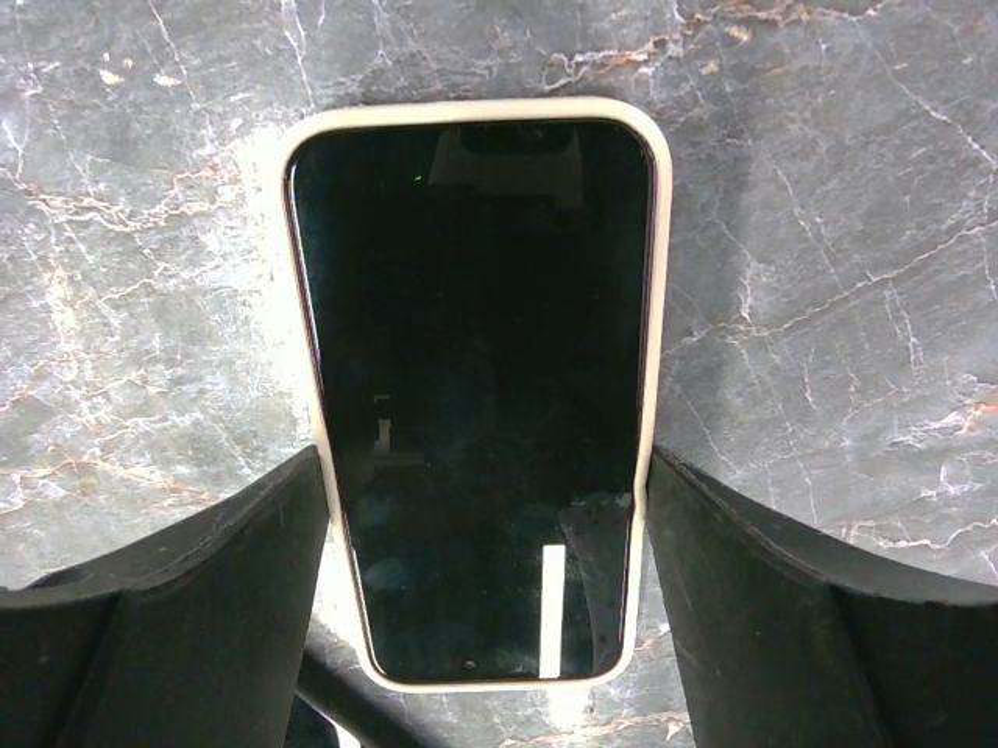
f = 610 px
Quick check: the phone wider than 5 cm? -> Yes.
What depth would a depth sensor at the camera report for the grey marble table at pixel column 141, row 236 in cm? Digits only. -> 12.9
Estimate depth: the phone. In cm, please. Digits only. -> 13.2
